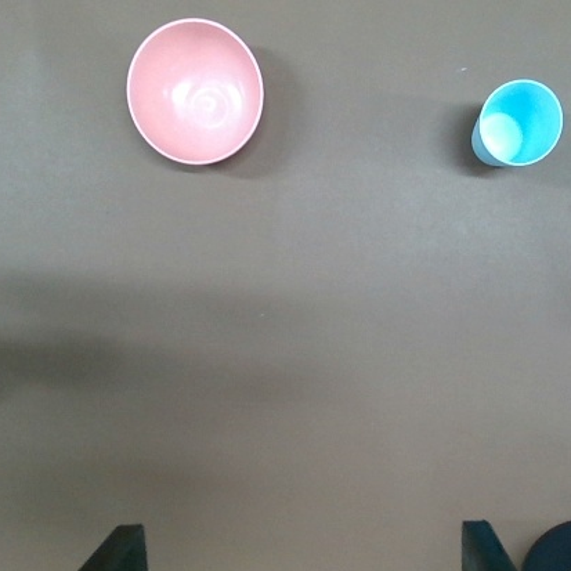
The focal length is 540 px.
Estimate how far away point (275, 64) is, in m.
0.556
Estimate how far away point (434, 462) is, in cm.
63.5
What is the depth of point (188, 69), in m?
0.543
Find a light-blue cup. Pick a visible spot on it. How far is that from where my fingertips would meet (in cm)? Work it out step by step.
Where the fingertips would meet: at (306, 528), depth ≈ 16.4 cm
Light-blue cup: at (519, 127), depth ≈ 55.8 cm
Forward = object depth − fingertip depth = 55.8 − 16.4 = 39.4 cm
Right of the fingertips ≈ 19.6 cm
Down from the fingertips ≈ -27.6 cm
Distance = √(forward² + right² + down²) = √(39.4² + 19.6² + (-27.6)²) = 51.9 cm
